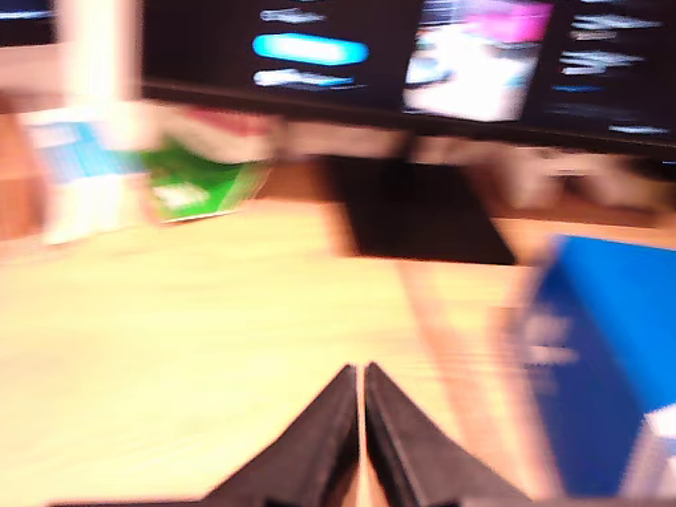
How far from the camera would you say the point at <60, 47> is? 51.7 cm.
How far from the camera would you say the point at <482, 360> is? 45.4 cm.
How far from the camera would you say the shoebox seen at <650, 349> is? 32.2 cm.
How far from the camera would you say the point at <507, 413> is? 41.6 cm.
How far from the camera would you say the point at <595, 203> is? 70.7 cm.
